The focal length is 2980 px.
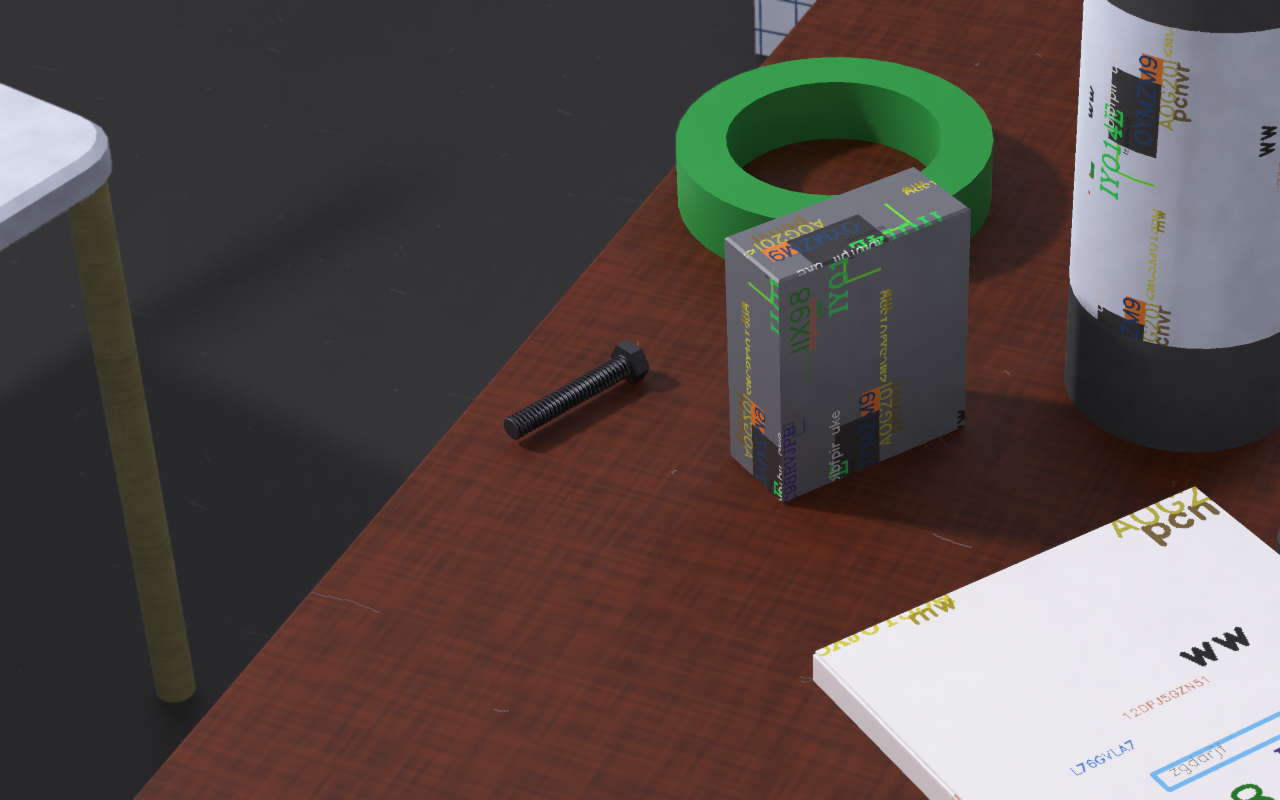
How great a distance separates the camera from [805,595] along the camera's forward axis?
2.910ft

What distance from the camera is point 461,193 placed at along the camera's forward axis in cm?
266.1

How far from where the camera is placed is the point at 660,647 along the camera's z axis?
871mm

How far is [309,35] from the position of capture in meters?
2.903

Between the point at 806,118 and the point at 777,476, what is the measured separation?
21.2 cm

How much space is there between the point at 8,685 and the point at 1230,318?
142.1 cm

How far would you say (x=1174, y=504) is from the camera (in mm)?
897

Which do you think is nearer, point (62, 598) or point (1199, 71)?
point (1199, 71)

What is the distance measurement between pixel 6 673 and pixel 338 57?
89.5cm

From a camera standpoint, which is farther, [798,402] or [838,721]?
[798,402]

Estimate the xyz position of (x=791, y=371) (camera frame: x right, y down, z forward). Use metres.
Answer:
(0.045, -0.009, 0.894)

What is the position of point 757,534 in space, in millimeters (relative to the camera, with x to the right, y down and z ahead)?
(36, 41, 911)

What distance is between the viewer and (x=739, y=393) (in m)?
0.921

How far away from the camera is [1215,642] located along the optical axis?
2.777ft

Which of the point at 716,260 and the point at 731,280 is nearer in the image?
the point at 731,280

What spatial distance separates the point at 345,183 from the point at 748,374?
1807 mm

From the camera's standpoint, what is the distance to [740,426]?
0.928m
